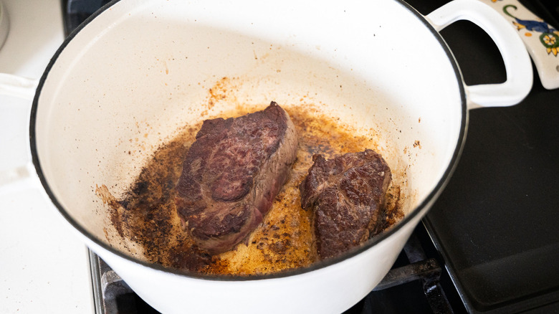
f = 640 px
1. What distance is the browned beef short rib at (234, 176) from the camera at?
430 mm, roughly.
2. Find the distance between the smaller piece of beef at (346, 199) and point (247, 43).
It's about 153 mm.
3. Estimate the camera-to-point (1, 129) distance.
Its depth is about 510 mm.
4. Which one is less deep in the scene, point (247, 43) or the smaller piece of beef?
That's the smaller piece of beef.
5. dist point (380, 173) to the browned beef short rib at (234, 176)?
My estimate is 97 mm.
